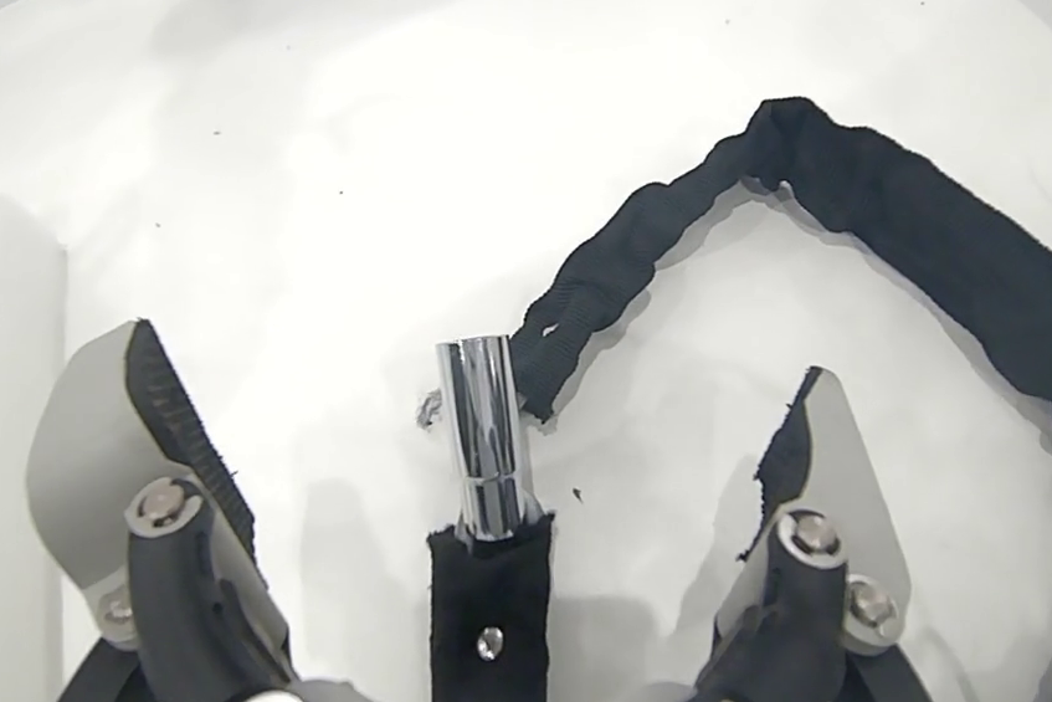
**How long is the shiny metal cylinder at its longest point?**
4.8cm

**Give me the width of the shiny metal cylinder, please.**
1.7cm

